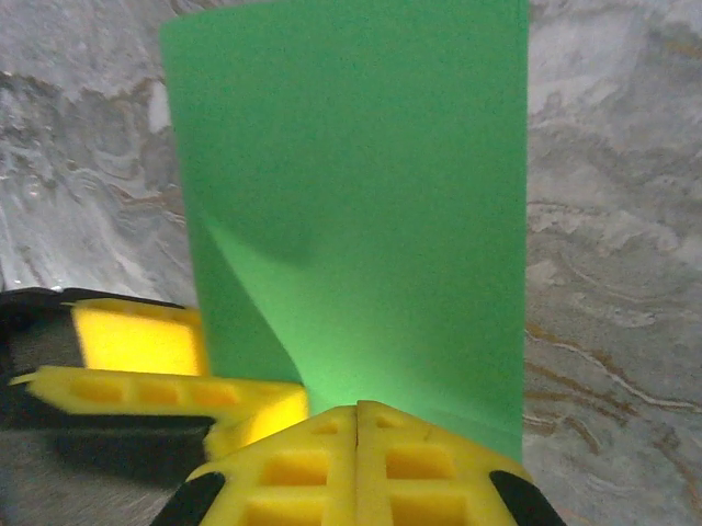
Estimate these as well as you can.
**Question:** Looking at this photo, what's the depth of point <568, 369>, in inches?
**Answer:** The camera is separated from point <568, 369> by 3.4 in.

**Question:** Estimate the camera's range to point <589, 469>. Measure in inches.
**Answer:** From the viewpoint of this photo, point <589, 469> is 3.4 in away.

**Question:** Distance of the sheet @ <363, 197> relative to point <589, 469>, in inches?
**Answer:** The estimated distance from the sheet @ <363, 197> to point <589, 469> is 3.0 in.

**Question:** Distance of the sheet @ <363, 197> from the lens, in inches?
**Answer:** The z-distance from the camera to the sheet @ <363, 197> is 4.1 in.

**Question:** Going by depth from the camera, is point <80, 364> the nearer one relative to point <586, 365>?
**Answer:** No

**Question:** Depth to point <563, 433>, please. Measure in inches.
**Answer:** The distance between the camera and point <563, 433> comes out to 3.5 in.

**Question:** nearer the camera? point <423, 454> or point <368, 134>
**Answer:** In this photo, of point <423, 454> and point <368, 134>, the one closer to the camera is point <423, 454>.

